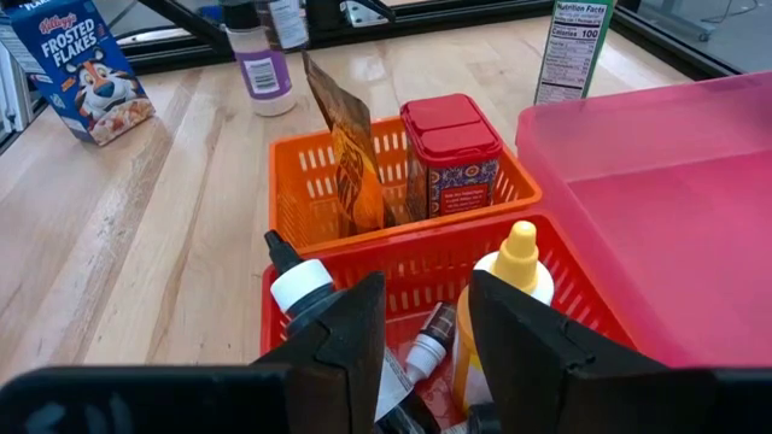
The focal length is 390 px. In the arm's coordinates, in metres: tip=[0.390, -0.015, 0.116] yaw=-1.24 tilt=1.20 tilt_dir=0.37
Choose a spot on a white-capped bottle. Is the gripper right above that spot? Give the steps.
White-capped bottle: at (305, 289)
Where the gripper would land: (432, 411)
Offset right in the picture ≈ -0.050 m
Offset up in the picture ≈ 0.033 m
Picture right, in the arm's axes = (cos(yaw), sin(yaw)) = (cos(-1.24), sin(-1.24)) = (0.325, -0.946)
Picture up, in the arm's axes = (-sin(yaw), cos(yaw)) = (0.946, 0.325)
Move = offset right * picture right + offset up * picture up = -0.050 * (0.325, -0.946) + 0.033 * (0.946, 0.325) = (0.015, 0.058) m
Goal = tip + move = (0.390, -0.015) + (0.015, 0.058) = (0.405, 0.043) m
Distance to move = sqrt(0.015^2 + 0.058^2) = 0.060 m
Lined up (within 0.02 m)? 0.060 >= 0.02, so no
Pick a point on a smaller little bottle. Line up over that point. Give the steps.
Smaller little bottle: at (425, 347)
Where the gripper would land: (432, 411)
Offset right in the picture ≈ -0.001 m
Offset up in the picture ≈ 0.036 m
Picture right, in the arm's axes = (cos(yaw), sin(yaw)) = (cos(-1.24), sin(-1.24)) = (0.325, -0.946)
Picture up, in the arm's axes = (-sin(yaw), cos(yaw)) = (0.946, 0.325)
Move = offset right * picture right + offset up * picture up = -0.001 * (0.325, -0.946) + 0.036 * (0.946, 0.325) = (0.034, 0.013) m
Goal = tip + move = (0.390, -0.015) + (0.034, 0.013) = (0.424, -0.002) m
Distance to move = sqrt(0.034^2 + 0.013^2) = 0.036 m
Already lined up (within 0.02 m)? 0.036 >= 0.02, so no
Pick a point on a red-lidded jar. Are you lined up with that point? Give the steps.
Red-lidded jar: at (455, 153)
Where the gripper would land: (432, 411)
Offset right in the picture ≈ 0.021 m
Offset up in the picture ≈ 0.111 m
Picture right, in the arm's axes = (cos(yaw), sin(yaw)) = (cos(-1.24), sin(-1.24)) = (0.325, -0.946)
Picture up, in the arm's axes = (-sin(yaw), cos(yaw)) = (0.946, 0.325)
Move = offset right * picture right + offset up * picture up = 0.021 * (0.325, -0.946) + 0.111 * (0.946, 0.325) = (0.112, 0.016) m
Goal = tip + move = (0.390, -0.015) + (0.112, 0.016) = (0.502, 0.001) m
Distance to move = sqrt(0.112^2 + 0.016^2) = 0.113 m
Lined up (within 0.02 m)? 0.113 >= 0.02, so no
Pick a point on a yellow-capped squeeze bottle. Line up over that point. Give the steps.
Yellow-capped squeeze bottle: at (519, 256)
Where the gripper would land: (432, 411)
Offset right in the picture ≈ 0.029 m
Offset up in the picture ≈ 0.012 m
Picture right, in the arm's axes = (cos(yaw), sin(yaw)) = (cos(-1.24), sin(-1.24)) = (0.325, -0.946)
Picture up, in the arm's axes = (-sin(yaw), cos(yaw)) = (0.946, 0.325)
Move = offset right * picture right + offset up * picture up = 0.029 * (0.325, -0.946) + 0.012 * (0.946, 0.325) = (0.021, -0.024) m
Goal = tip + move = (0.390, -0.015) + (0.021, -0.024) = (0.411, -0.039) m
Distance to move = sqrt(0.021^2 + (-0.024)^2) = 0.032 m
Already lined up (within 0.02 m)? 0.032 >= 0.02, so no
